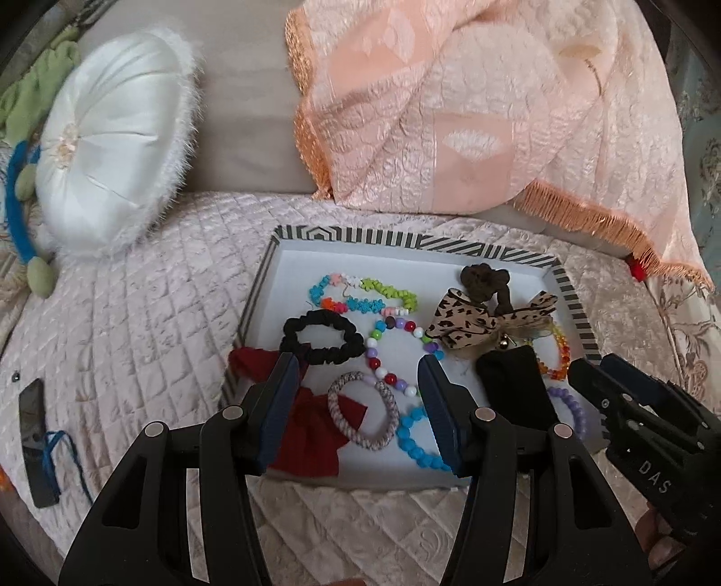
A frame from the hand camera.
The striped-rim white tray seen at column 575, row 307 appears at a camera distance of twenty-four centimetres.
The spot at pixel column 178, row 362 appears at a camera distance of twenty-one centimetres.
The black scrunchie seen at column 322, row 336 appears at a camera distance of twenty-four centimetres.
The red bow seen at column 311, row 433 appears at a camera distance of sixteen centimetres.
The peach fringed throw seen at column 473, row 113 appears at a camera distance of twenty-six centimetres.
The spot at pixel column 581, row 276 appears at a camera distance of thirty-one centimetres.
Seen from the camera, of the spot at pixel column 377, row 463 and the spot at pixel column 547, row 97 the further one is the spot at pixel column 547, row 97.
